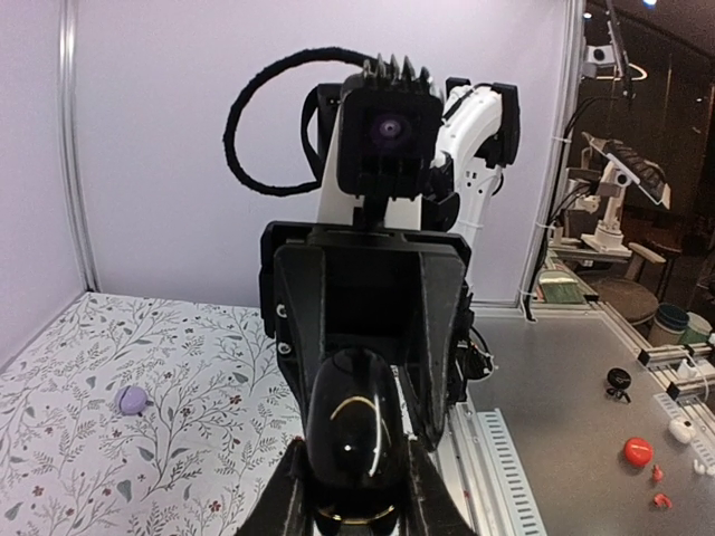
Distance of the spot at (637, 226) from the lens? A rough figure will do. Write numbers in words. Three hundred fifty-nine centimetres.
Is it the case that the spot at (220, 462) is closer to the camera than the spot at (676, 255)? Yes.
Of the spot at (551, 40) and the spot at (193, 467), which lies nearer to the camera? The spot at (193, 467).
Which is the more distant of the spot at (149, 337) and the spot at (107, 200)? The spot at (107, 200).
